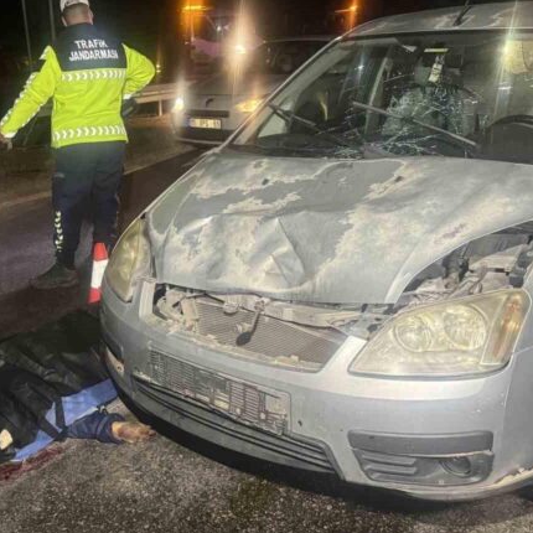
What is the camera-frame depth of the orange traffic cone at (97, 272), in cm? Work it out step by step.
Edges: (100, 242), (95, 303)
Real span parallel to the image plane ≈ 39.1 cm
Span in pixels = √((100 − 95)² + (303 − 242)²) = 61 px
Focal length ≈ 610 px
Distance from the camera = focal length × real span / span in pixels = 610 × 39.1 / 61 = 391.0 cm
